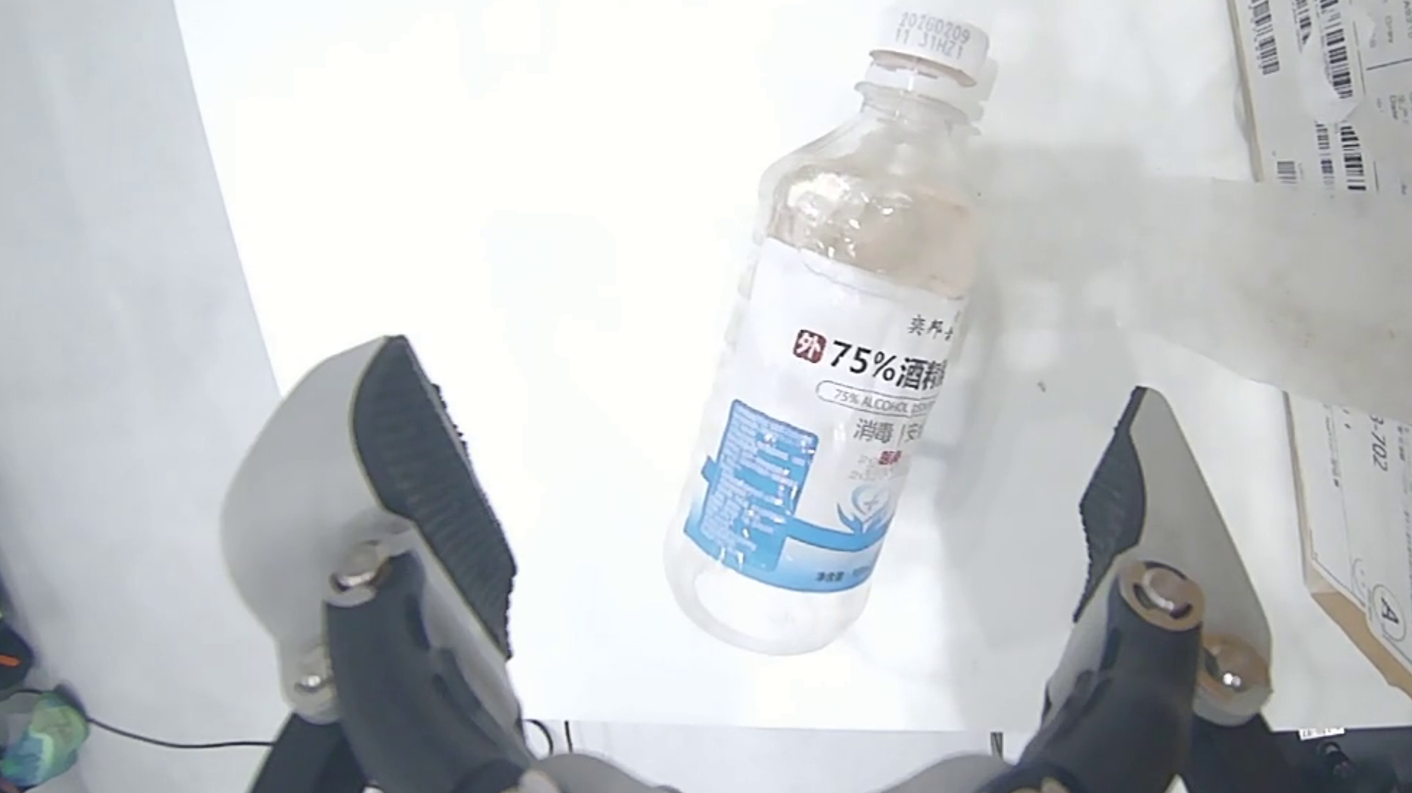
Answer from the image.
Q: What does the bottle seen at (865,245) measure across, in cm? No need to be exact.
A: 6
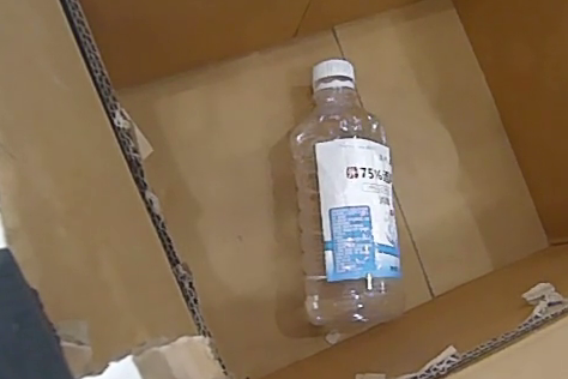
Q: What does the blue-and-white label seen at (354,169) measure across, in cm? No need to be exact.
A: 5
